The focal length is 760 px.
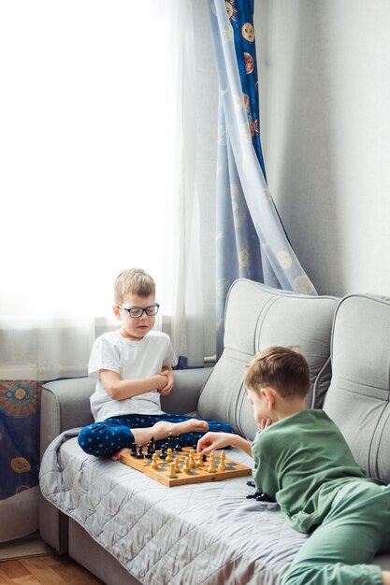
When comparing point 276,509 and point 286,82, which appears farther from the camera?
point 286,82

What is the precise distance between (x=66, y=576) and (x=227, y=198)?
5.50 feet

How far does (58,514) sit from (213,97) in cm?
193

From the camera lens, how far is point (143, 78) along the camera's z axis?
3213mm

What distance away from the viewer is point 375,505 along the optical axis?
1.76 m

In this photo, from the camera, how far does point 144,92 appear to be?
3.22 meters

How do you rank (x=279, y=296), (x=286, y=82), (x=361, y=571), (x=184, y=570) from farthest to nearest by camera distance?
(x=286, y=82) → (x=279, y=296) → (x=184, y=570) → (x=361, y=571)

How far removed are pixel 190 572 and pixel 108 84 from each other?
199 cm

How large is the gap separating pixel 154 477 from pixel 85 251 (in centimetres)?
113

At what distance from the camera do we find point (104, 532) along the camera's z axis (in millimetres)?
2393

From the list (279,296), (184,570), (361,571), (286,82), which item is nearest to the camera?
(361,571)

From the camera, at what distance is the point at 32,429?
3.04 m

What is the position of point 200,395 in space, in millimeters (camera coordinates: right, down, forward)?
(23, 421, 3100)

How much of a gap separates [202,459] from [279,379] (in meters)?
0.48

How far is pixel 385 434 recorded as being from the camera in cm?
222

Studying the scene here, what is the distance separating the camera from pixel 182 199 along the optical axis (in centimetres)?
329

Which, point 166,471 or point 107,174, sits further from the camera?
point 107,174

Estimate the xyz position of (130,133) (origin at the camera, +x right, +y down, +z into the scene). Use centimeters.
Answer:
(-27, -67, 320)

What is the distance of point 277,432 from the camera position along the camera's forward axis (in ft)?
6.66

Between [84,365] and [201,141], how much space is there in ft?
3.76

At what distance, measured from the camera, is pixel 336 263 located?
316 centimetres

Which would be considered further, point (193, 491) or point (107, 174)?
point (107, 174)

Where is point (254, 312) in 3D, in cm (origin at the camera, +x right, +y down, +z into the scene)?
(23, 8, 295)
